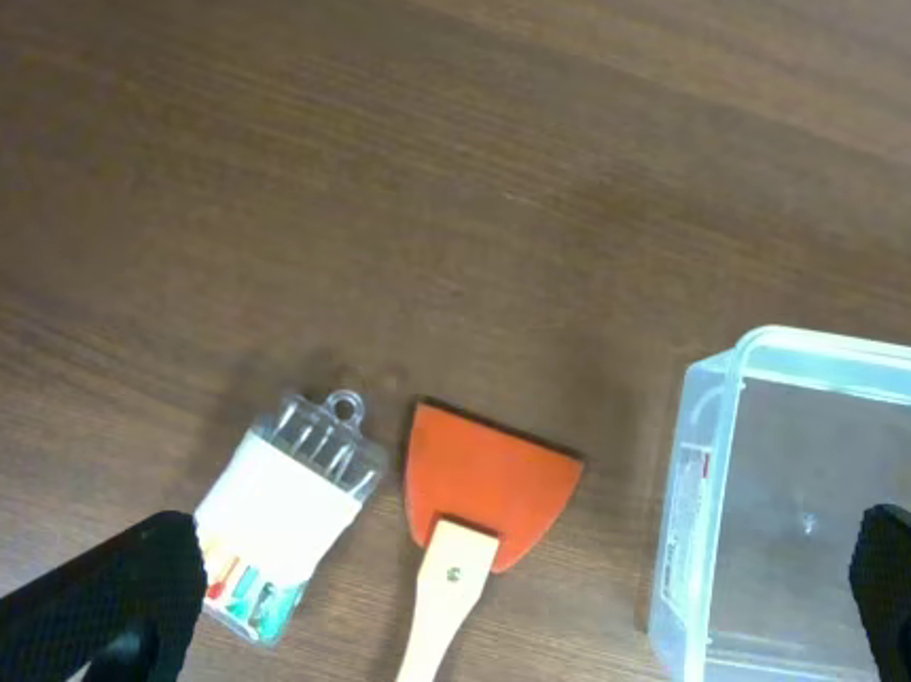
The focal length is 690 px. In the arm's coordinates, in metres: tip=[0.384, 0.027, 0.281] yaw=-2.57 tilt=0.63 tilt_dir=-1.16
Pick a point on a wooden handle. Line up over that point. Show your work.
Wooden handle: at (458, 558)
Where the gripper would land: (472, 449)
Gap right in the image ≈ -0.006 m
Gap up in the image ≈ -0.054 m
Image right, in the arm's axes = (cos(yaw), sin(yaw)) = (cos(-2.57), sin(-2.57)) = (-0.841, -0.541)
Image up, in the arm's axes = (-sin(yaw), cos(yaw)) = (0.541, -0.841)
Move = gap right * image right + gap up * image up = -0.006 * (-0.841, -0.541) + (-0.054) * (0.541, -0.841) = (-0.024, 0.049) m
Target = tip + move = (0.384, 0.027) + (-0.024, 0.049) = (0.360, 0.076) m
Length of the move = sqrt((-0.024)^2 + 0.049^2) = 0.055 m
Lined up already (within 0.02 m)? 0.055 >= 0.02, so no
